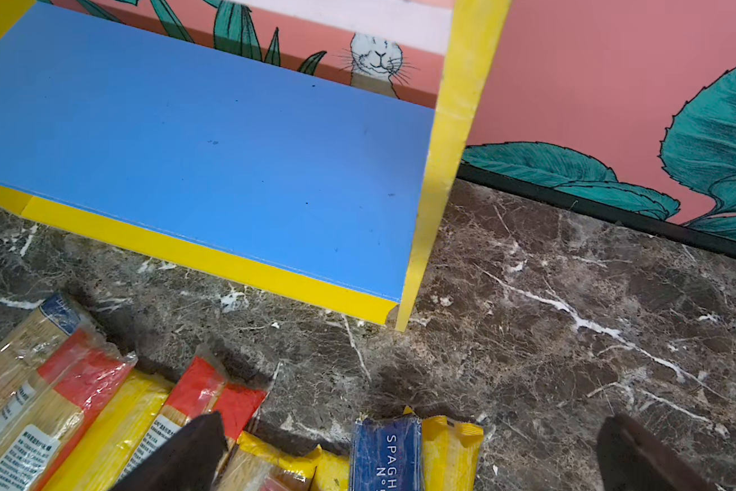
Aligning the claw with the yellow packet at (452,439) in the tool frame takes 4.5 centimeters right and 28.7 centimeters down.
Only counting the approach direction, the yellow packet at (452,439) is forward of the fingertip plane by 19.7 centimeters.
